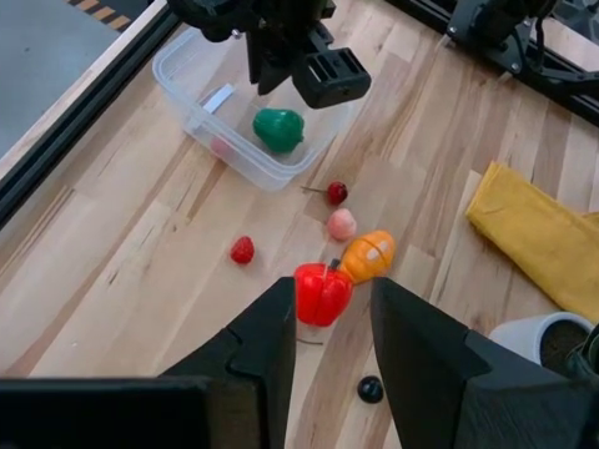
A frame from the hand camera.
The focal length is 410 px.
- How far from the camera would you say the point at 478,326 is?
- 17.6 in.
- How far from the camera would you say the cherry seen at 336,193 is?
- 17.5 in.
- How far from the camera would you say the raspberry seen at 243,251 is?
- 15.5 in.
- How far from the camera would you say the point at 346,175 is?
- 18.7 in.
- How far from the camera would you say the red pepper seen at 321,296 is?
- 14.6 in.
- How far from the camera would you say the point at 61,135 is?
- 15.3 in.
